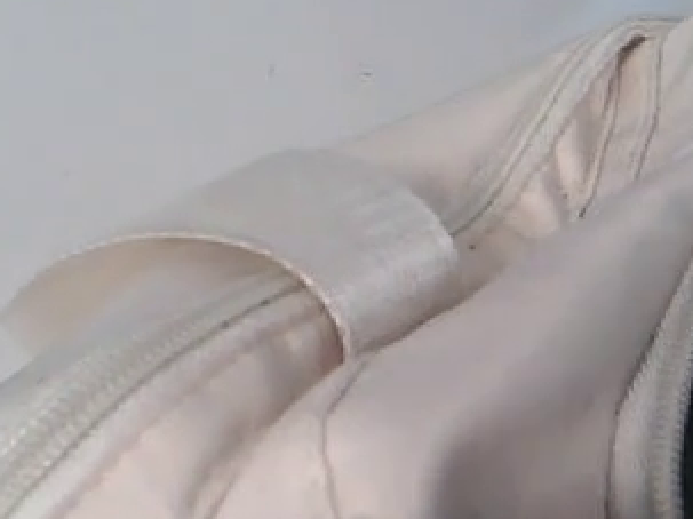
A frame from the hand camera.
Which is the more distant of point [271, 142] and point [40, 218]?
=> Point [271, 142].
Between point [271, 142] and point [35, 250], what's the distance? No need to be exact. Don't use digits.
=> Eleven centimetres.
Is point [213, 154] at less than 20 centimetres from the camera?
=> No.
Point [222, 67] and point [474, 53]: which of them is farther from the lens?
=> Point [474, 53].
Point [35, 250] or point [232, 1], which one's closer?
=> Point [35, 250].
